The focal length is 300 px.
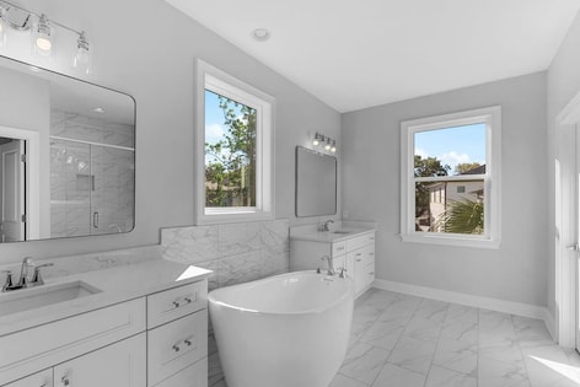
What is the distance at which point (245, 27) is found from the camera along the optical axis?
8.01ft

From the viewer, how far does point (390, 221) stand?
169 inches

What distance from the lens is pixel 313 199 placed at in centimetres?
379

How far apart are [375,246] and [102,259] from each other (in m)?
3.61

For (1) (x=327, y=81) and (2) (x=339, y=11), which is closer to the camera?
(2) (x=339, y=11)

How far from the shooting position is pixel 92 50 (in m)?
1.62

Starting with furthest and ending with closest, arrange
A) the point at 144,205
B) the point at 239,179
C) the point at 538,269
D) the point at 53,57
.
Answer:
the point at 538,269, the point at 239,179, the point at 144,205, the point at 53,57

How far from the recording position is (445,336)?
2882mm

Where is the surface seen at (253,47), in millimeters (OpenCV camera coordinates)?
(-346, -1265, 2735)

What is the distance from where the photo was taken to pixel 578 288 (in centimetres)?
269

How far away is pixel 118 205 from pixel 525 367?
122 inches

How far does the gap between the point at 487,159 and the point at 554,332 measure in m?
1.89

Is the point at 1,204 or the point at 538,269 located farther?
the point at 538,269

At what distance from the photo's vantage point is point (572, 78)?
262 centimetres

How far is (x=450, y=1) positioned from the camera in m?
2.33

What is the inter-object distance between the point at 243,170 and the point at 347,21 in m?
1.48

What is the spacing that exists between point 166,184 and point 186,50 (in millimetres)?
1000

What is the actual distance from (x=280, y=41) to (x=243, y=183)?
1279mm

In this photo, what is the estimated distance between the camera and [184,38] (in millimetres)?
2196

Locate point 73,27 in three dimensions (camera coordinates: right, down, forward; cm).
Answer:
(-117, -88, 155)

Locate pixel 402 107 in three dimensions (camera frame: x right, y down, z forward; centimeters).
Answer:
(144, -111, 431)

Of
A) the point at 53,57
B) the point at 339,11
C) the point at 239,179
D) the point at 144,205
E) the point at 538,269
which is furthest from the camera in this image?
the point at 538,269

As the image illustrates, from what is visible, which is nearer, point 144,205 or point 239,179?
point 144,205
